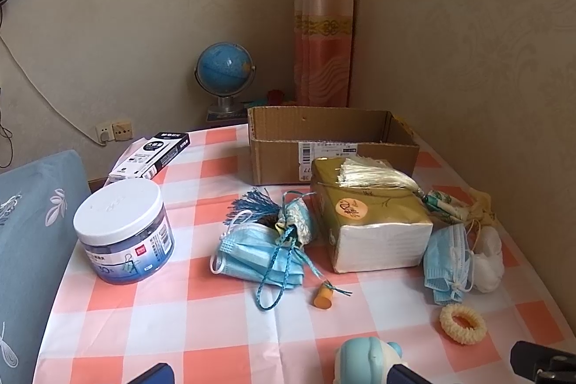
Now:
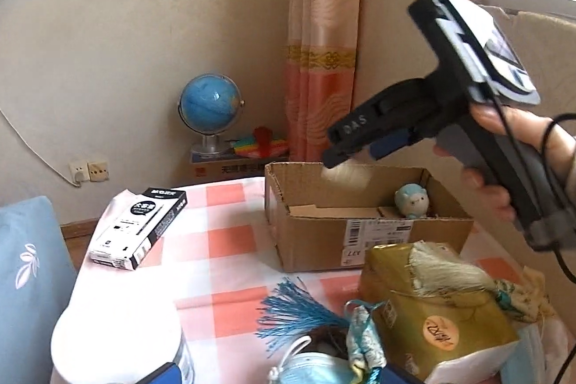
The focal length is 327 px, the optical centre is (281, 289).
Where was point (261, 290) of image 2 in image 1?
[234, 196]
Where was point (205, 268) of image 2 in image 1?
[196, 184]
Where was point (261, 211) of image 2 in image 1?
[246, 147]
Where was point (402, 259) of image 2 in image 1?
[335, 165]
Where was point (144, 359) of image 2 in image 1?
[133, 217]
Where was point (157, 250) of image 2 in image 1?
[161, 174]
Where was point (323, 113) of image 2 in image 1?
[324, 75]
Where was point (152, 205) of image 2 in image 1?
[161, 144]
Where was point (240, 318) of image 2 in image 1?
[214, 213]
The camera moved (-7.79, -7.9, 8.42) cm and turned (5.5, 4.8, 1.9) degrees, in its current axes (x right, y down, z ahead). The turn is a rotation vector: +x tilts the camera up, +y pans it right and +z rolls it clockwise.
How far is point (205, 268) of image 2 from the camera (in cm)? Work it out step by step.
Same point in image 1: (196, 184)
Lens distortion: too large to triangulate
Depth ~ 34.8 cm
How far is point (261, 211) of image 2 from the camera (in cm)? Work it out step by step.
Same point in image 1: (246, 147)
Lens distortion: too large to triangulate
Depth ~ 42.8 cm
